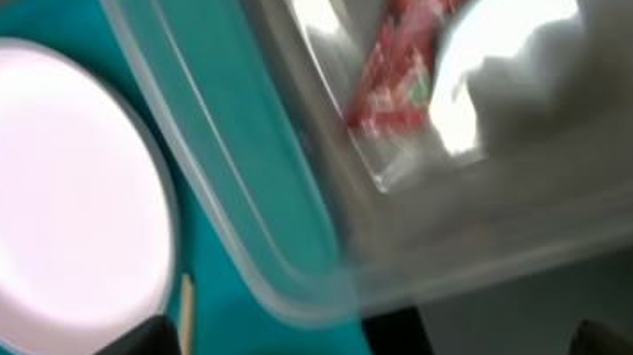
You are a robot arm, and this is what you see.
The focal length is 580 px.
If you were moving the teal tray at column 50, row 15 instead, would you move it left or right, as the camera sees it, to put it dead centre?
right
If this photo were rotated 180 degrees, would the teal tray at column 50, row 15 end up right of centre?
yes
